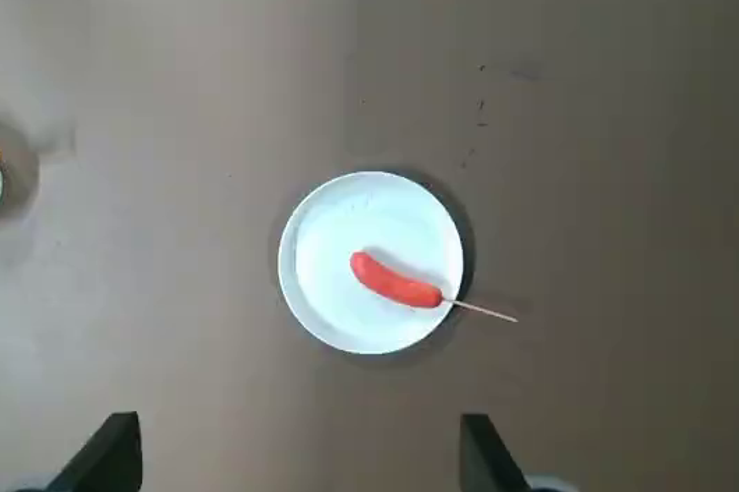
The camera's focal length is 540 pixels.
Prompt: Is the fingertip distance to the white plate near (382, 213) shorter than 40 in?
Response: yes

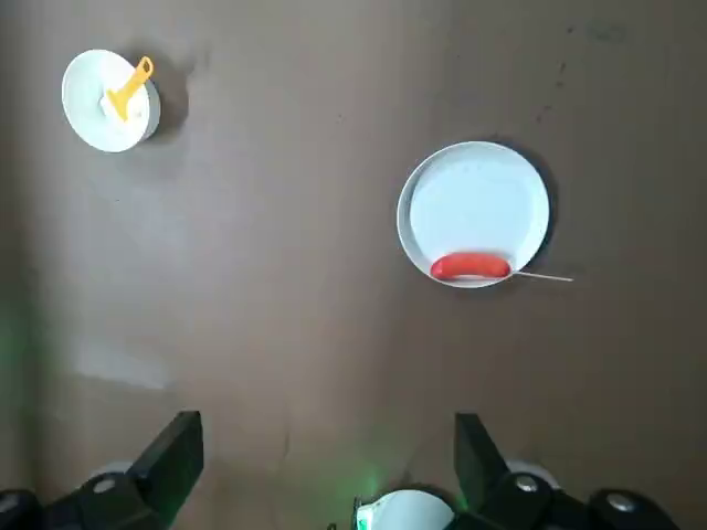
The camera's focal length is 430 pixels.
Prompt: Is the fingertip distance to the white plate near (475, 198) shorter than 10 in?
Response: no

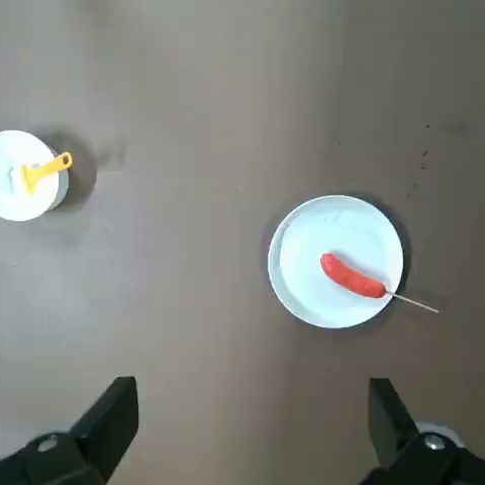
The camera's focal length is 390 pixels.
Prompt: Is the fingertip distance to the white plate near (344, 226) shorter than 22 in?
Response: yes

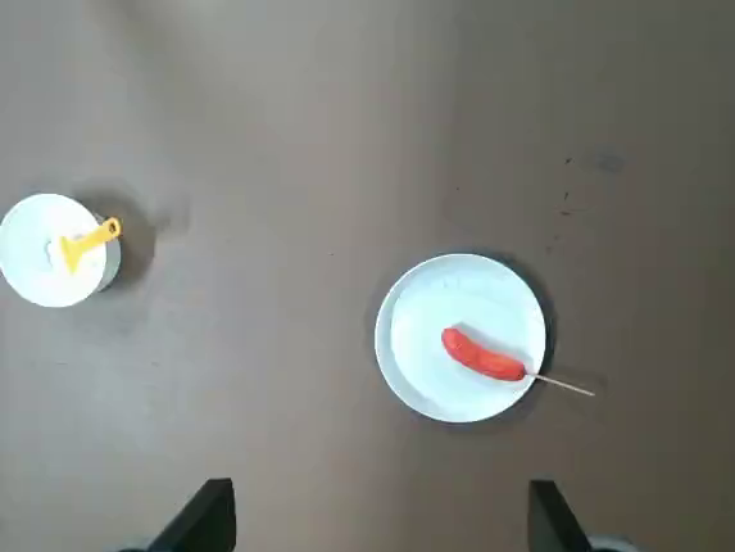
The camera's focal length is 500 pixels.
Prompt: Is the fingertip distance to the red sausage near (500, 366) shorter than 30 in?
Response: yes

